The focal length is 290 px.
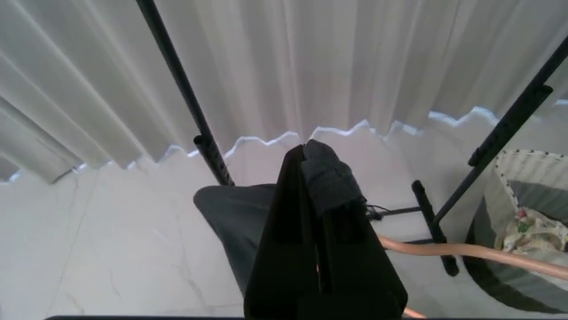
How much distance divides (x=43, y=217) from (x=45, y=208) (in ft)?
0.158

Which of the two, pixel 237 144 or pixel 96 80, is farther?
pixel 237 144

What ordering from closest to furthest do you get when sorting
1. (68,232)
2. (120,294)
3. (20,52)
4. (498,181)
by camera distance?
(498,181)
(20,52)
(120,294)
(68,232)

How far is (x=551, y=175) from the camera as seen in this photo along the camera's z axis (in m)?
0.876

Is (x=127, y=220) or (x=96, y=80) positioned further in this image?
(x=127, y=220)

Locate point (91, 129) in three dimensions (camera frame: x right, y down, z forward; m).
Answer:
(-0.862, -0.145, 1.291)

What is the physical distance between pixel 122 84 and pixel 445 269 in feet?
4.848

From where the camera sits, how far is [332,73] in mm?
1232

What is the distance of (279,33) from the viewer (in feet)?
3.450

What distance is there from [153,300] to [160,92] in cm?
85.3

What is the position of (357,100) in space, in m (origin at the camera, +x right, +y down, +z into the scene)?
(0.350, -0.288, 1.354)

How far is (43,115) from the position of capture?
47.96 inches

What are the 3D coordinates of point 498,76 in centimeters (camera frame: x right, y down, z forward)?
(96.3, -38.2, 127.9)

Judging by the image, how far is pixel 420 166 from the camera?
4.481 feet

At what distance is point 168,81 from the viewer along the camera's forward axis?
1.188 meters

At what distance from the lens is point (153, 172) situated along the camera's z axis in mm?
1485

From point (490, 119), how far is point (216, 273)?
1.526 meters

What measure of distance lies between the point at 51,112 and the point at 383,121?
1.500 meters

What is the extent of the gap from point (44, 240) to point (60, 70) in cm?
81.3

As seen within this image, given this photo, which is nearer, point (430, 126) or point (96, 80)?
point (96, 80)

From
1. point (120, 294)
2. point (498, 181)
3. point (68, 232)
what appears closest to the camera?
point (498, 181)

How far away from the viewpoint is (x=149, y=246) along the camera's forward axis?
1274 mm

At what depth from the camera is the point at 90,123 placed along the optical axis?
1.267 m
